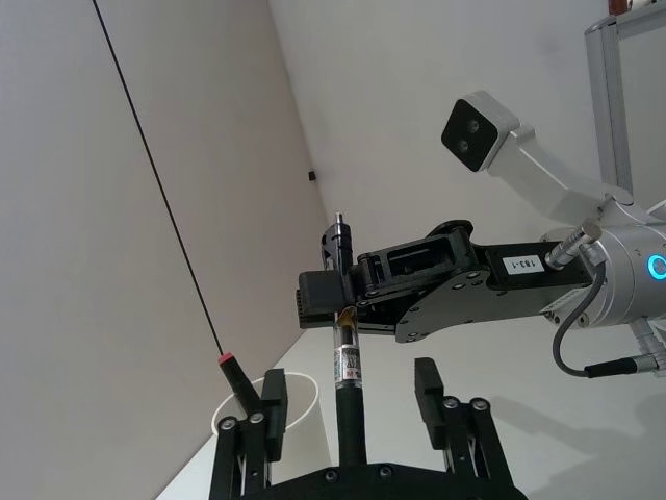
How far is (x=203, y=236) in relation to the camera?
0.538m

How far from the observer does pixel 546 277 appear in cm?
20.2

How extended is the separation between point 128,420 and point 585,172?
2.336 feet

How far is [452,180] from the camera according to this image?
0.731 m

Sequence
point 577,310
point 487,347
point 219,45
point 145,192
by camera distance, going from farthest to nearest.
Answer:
point 219,45 → point 487,347 → point 145,192 → point 577,310

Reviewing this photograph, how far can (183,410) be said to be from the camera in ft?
1.542

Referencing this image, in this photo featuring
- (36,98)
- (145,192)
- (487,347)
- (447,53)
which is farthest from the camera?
(447,53)

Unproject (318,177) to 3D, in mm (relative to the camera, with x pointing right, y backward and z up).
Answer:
(-31, -821, 132)

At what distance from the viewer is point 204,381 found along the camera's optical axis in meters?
0.503

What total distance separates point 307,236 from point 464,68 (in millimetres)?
395

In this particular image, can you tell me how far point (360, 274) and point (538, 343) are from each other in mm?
460

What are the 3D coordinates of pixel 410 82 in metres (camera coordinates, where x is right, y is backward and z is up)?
(0.130, -0.699, 0.275)

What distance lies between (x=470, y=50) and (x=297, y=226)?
1.347ft

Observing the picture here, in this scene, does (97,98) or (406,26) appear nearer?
(97,98)

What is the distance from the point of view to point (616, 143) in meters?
0.609

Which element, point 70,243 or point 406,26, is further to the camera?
point 406,26

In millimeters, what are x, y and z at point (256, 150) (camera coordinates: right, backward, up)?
(-126, -664, 150)

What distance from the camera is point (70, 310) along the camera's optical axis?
0.372 metres

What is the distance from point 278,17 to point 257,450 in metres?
0.777

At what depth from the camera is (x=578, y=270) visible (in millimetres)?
207

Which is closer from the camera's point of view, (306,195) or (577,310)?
(577,310)

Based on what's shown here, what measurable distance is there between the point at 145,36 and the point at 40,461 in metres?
0.453

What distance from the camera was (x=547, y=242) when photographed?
21.2 centimetres
